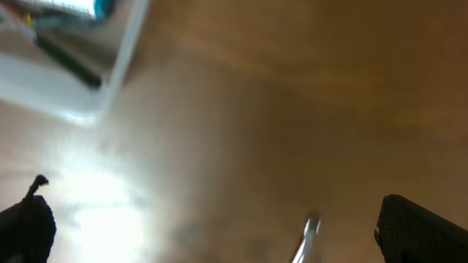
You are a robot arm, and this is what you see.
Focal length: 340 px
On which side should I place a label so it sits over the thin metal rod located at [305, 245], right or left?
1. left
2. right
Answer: 2
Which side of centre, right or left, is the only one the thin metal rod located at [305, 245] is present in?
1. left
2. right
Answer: 2
